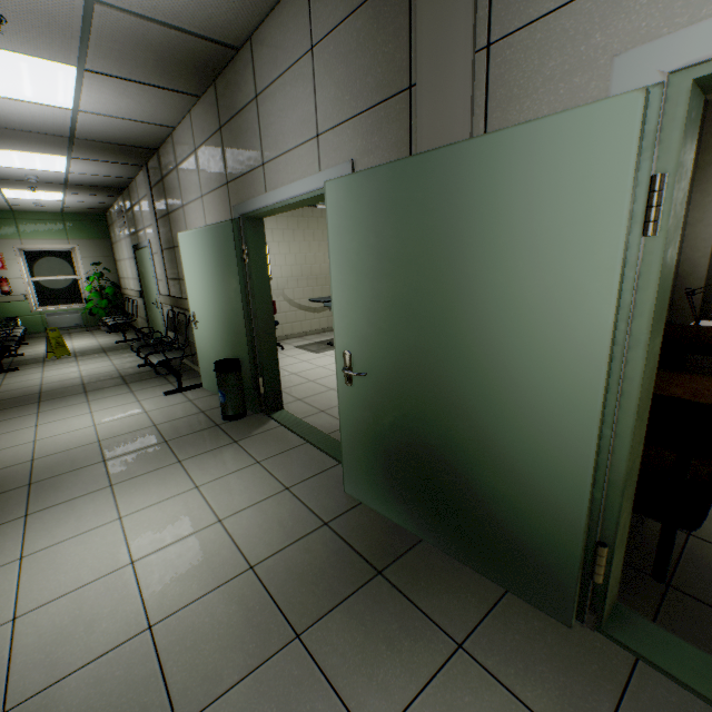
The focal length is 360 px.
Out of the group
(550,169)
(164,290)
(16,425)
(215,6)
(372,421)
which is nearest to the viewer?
(550,169)

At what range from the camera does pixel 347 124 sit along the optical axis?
212 centimetres

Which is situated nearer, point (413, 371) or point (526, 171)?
point (526, 171)

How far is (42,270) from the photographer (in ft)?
32.3

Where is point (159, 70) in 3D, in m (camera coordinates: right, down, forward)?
(-1.71, -2.48, 3.10)

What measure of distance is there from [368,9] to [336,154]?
2.25ft

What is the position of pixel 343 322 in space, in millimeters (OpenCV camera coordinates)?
(-77, -205, 2150)

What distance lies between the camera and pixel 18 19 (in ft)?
7.88

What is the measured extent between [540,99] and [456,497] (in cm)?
176

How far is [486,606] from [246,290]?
10.5 ft

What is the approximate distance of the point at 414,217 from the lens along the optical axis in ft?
5.42

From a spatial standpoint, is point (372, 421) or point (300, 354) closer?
point (372, 421)

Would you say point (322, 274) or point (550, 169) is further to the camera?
point (322, 274)

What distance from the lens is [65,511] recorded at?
252 centimetres

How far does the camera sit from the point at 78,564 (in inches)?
80.5

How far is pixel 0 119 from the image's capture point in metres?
3.89

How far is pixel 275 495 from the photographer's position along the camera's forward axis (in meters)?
2.57

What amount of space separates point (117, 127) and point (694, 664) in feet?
21.0

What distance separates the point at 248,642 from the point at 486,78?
8.57ft

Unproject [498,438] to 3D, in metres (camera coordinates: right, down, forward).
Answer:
(0.64, 0.37, 1.59)

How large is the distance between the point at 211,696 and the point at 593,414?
1.81 m

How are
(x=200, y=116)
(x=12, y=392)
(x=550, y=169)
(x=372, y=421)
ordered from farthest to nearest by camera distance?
(x=12, y=392), (x=200, y=116), (x=372, y=421), (x=550, y=169)

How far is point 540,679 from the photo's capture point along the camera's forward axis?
1388 millimetres
